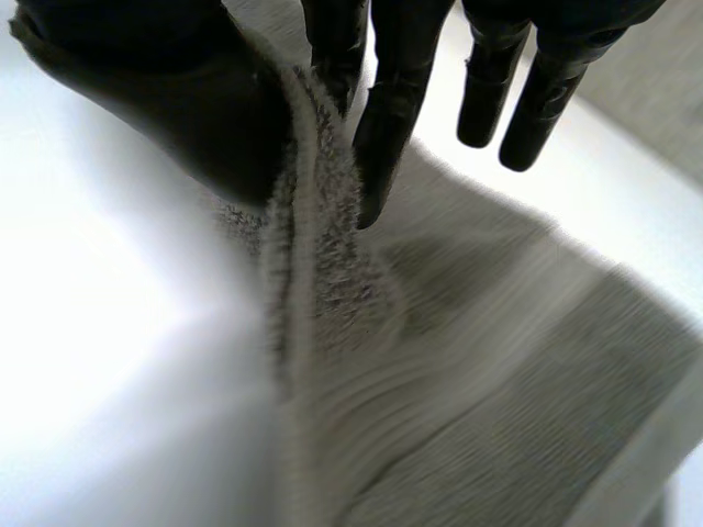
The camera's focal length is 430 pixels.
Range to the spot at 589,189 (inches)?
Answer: The spot at 589,189 sits 14.9 in from the camera.
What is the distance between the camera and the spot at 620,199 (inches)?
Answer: From where the picture was taken, the spot at 620,199 is about 15.3 in away.
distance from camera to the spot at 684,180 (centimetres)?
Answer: The z-distance from the camera to the spot at 684,180 is 48.9 cm.
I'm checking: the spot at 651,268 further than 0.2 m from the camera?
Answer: Yes
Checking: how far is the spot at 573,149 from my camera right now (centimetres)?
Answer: Looking through the camera, the spot at 573,149 is about 42.6 cm away.
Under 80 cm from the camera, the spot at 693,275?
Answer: Yes
